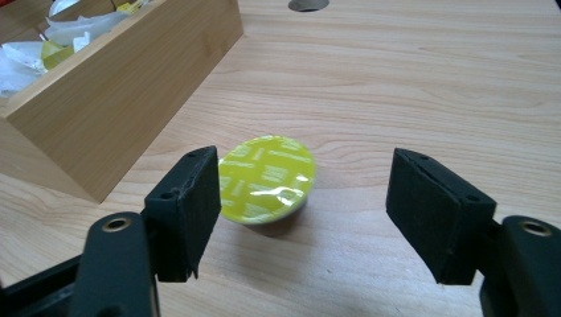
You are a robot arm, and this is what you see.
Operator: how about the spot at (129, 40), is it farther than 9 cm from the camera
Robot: yes
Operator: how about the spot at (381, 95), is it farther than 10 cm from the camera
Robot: yes
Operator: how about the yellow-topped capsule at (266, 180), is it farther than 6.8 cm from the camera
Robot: yes
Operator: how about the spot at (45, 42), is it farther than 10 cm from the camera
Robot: yes
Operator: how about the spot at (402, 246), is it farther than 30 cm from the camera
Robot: no
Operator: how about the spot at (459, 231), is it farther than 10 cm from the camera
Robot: no
